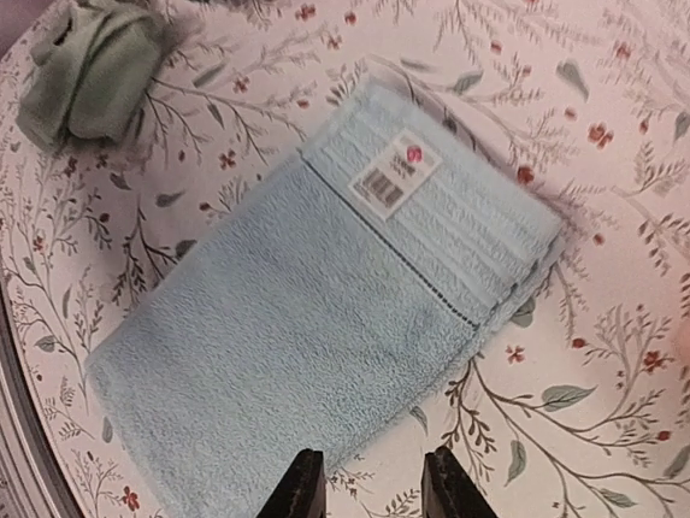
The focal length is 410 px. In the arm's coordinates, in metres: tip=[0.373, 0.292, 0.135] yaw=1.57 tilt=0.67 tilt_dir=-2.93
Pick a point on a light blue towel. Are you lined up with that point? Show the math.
Light blue towel: pixel (311, 321)
Spot straight below the gripper: (408, 402)
Error right in the image ≈ -0.052 m
Error up in the image ≈ 0.043 m
Image right, in the arm's axes = (cos(yaw), sin(yaw)) = (cos(1.57), sin(1.57)) = (0.001, 1.000)
Image up, in the arm's axes = (-sin(yaw), cos(yaw)) = (-1.000, 0.001)
Move = error right · image right + error up · image up = -0.052 · (0.001, 1.000) + 0.043 · (-1.000, 0.001) = (-0.043, -0.052) m
New position = tip + move = (0.373, 0.292) + (-0.043, -0.052) = (0.330, 0.240) m
Distance to move = √((-0.043)² + (-0.052)²) = 0.067 m
Lined up (within 0.02 m)? 0.067 ≥ 0.02, so no
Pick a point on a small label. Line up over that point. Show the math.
Small label: pixel (407, 162)
Spot straight below the gripper: (408, 402)
Error right in the image ≈ 0.004 m
Error up in the image ≈ 0.129 m
Image right, in the arm's axes = (cos(yaw), sin(yaw)) = (cos(1.57), sin(1.57)) = (0.001, 1.000)
Image up, in the arm's axes = (-sin(yaw), cos(yaw)) = (-1.000, 0.001)
Move = error right · image right + error up · image up = 0.004 · (0.001, 1.000) + 0.129 · (-1.000, 0.001) = (-0.129, 0.004) m
New position = tip + move = (0.373, 0.292) + (-0.129, 0.004) = (0.244, 0.296) m
Distance to move = √((-0.129)² + 0.004²) = 0.129 m
Lined up before the move (within 0.02 m)? 0.129 ≥ 0.02, so no
